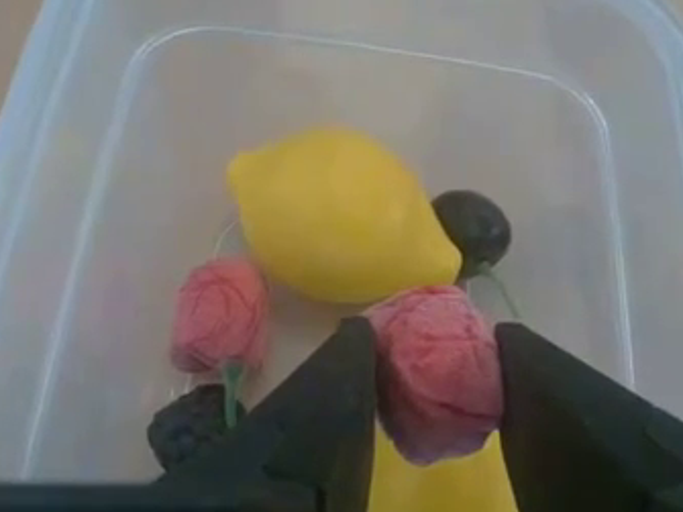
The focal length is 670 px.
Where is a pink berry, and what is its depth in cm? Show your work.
Location: (435, 378)
Endpoints: (425, 287), (449, 457)
Span in the image = sqrt((449 - 425)^2 + (457 - 287)^2) = 172 px
True span ≈ 2.8 cm
Depth = focal length * true span / span in the image = 670 * 2.8 / 172 = 10.9 cm
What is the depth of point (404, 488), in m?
0.139
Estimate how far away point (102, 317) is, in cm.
18.5
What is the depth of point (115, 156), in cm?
20.7
